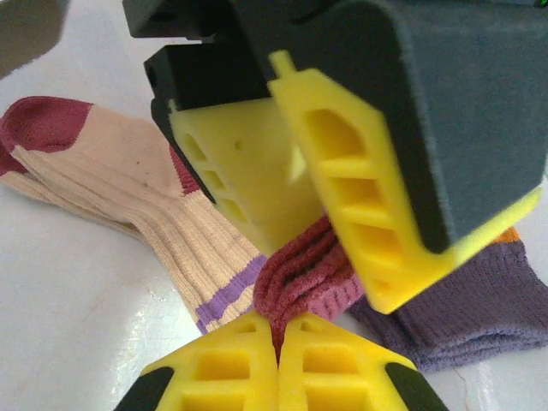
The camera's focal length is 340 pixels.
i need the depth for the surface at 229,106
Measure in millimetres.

About 96 mm

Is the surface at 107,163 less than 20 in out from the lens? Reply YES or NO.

YES

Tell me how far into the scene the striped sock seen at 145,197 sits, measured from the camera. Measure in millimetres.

About 209 mm

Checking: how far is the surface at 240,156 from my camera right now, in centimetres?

About 9.8 cm

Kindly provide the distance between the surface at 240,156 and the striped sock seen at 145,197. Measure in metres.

About 0.131 m

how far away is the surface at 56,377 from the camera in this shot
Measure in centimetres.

About 15.6 cm

